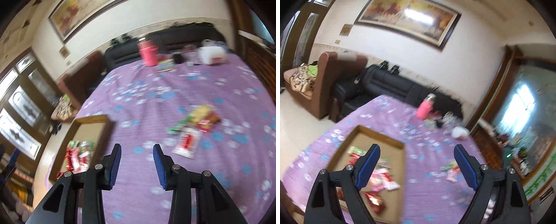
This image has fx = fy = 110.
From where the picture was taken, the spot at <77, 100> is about 129.6 cm away.
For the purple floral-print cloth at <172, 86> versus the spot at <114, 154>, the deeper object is the purple floral-print cloth at <172, 86>.
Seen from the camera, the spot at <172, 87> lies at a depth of 34.2 cm.
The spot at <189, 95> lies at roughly 29.3 cm from the camera.
